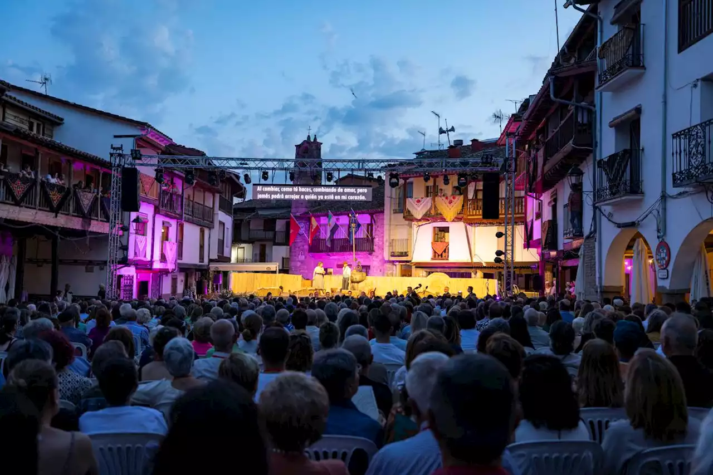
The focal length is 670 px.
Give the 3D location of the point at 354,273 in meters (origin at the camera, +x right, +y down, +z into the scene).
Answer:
(-0.10, 1.88, 35.59)

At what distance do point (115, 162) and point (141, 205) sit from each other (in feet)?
21.8

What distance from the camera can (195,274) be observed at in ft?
142

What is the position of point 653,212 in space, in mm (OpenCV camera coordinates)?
(6565, -554, 14891)

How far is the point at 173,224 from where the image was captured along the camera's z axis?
3694 cm

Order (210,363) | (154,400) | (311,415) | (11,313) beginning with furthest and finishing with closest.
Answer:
(11,313) > (210,363) > (154,400) > (311,415)

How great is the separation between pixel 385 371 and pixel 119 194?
2164 centimetres

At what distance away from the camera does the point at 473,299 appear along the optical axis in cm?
1472

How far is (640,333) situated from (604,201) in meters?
11.2

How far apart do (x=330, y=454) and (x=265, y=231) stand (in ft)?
186

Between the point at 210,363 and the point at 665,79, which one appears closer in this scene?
the point at 210,363

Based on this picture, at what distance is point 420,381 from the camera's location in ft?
11.4

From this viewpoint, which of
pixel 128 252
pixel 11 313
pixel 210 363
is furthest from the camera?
pixel 128 252

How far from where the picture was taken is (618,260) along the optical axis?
709 inches

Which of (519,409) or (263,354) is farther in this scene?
(263,354)

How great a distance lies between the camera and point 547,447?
3.72m

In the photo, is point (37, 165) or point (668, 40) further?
point (37, 165)

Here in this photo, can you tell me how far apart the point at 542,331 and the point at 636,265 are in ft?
24.2

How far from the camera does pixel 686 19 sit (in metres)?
13.4

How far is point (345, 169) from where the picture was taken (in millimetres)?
26188

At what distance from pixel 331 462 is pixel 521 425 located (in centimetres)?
145

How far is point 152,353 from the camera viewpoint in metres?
7.18

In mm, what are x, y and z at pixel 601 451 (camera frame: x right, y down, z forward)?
(1365, 1193, 3758)
